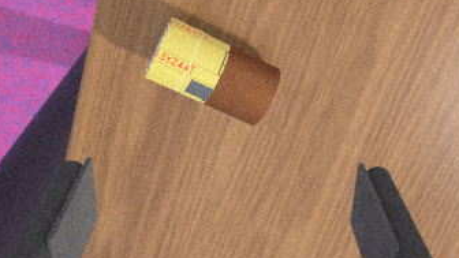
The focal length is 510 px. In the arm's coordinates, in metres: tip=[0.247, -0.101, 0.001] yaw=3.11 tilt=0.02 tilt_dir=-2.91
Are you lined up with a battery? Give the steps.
Battery: pixel (213, 73)
Where the gripper would land: (224, 67)
Offset right in the image ≈ -0.005 m
Offset up in the image ≈ -0.002 m
Image right, in the arm's axes = (cos(yaw), sin(yaw)) = (cos(3.11), sin(3.11)) = (-1.000, 0.032)
Image up, in the arm's axes = (-sin(yaw), cos(yaw)) = (-0.032, -1.000)
Move = offset right · image right + offset up · image up = -0.005 · (-1.000, 0.032) + (-0.002) · (-0.032, -1.000) = (0.005, 0.002) m
New position = tip + move = (0.247, -0.101) + (0.005, 0.002) = (0.252, -0.099) m
Length of the move = √(0.005² + 0.002²) = 0.005 m
Lined up (within 0.02 m)? 0.005 < 0.02, so yes
